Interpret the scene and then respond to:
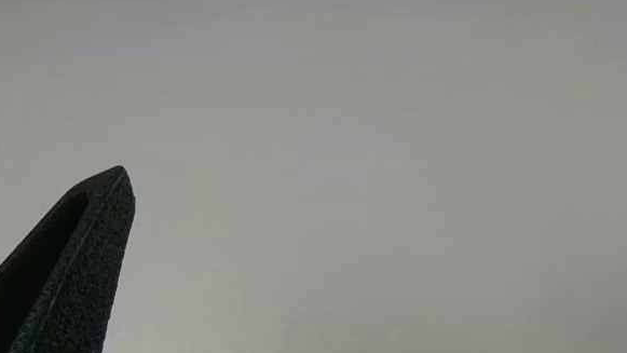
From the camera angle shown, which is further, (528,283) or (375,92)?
(375,92)

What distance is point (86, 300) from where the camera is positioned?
0.329ft

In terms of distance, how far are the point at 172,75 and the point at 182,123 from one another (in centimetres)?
4.2

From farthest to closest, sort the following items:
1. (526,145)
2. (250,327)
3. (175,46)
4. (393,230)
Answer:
(175,46) → (526,145) → (393,230) → (250,327)

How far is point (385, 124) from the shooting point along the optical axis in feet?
1.078

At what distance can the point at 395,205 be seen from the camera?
290 millimetres

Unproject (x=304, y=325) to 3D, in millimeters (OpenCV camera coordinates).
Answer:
(-3, 54, 250)

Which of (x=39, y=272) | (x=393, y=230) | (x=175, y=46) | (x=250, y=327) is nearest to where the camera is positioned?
(x=39, y=272)

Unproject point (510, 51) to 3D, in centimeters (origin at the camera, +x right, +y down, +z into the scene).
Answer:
(10.6, -6.6, 36.7)

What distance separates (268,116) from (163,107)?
53 millimetres

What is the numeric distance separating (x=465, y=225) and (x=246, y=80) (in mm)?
143

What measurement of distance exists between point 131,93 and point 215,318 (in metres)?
0.149

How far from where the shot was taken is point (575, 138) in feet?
1.029

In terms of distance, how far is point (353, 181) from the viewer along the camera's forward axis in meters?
0.302

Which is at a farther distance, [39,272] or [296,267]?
[296,267]

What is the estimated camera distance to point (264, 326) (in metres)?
0.251

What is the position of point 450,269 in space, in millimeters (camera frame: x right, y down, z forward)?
(53, 36, 264)

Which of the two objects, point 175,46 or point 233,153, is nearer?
point 233,153

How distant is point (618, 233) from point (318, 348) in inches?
5.12

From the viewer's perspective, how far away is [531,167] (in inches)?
11.89

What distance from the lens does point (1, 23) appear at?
412 mm

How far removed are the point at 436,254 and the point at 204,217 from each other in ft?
0.317

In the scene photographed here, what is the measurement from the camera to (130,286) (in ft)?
0.880
